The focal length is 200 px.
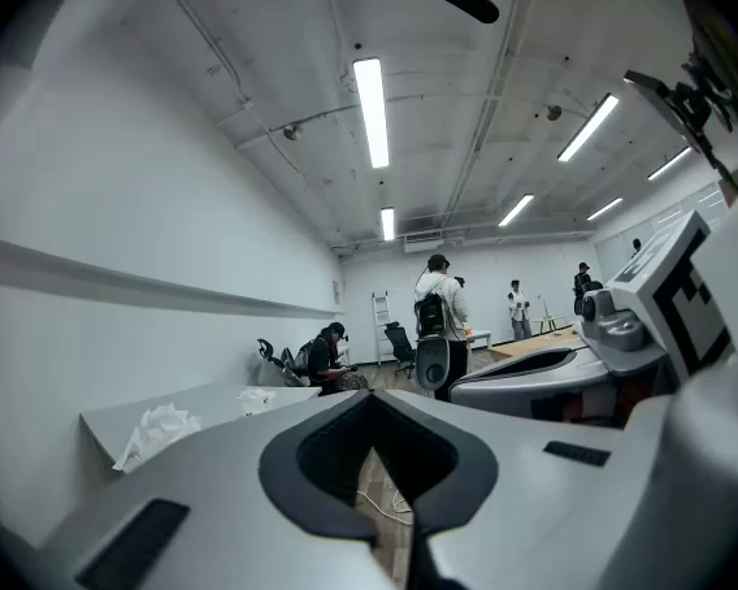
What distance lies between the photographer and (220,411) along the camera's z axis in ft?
2.404

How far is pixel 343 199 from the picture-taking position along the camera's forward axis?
313.8cm

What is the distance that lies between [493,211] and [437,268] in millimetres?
3866

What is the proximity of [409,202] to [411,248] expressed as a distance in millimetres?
1306

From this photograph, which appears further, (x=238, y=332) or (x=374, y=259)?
(x=374, y=259)

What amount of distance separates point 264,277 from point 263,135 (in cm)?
146.3

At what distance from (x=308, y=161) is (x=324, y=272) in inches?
82.26

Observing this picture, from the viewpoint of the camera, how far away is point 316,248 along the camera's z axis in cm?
359.9

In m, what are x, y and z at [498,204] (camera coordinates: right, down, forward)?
(3.092, -2.170, 3.971)

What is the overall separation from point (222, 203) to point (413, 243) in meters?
3.799

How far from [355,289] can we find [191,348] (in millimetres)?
3975

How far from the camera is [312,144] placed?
6.527 ft

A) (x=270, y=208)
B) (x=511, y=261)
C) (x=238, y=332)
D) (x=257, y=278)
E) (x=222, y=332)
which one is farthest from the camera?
(x=511, y=261)

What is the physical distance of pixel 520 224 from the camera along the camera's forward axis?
13.982 ft

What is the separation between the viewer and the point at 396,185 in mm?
3046

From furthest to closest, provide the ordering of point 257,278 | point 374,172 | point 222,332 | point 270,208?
point 374,172 → point 270,208 → point 257,278 → point 222,332

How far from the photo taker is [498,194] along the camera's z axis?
11.774ft

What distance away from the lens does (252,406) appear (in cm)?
68.8

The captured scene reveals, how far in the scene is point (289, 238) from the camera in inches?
103.12

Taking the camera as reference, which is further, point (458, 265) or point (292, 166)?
point (458, 265)

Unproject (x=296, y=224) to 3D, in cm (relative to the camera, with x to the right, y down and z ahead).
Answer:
(-113.4, -111.8, 289.5)

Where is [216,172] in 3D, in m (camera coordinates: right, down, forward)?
(-1.347, -1.089, 1.309)

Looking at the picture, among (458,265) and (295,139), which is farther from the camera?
(458,265)
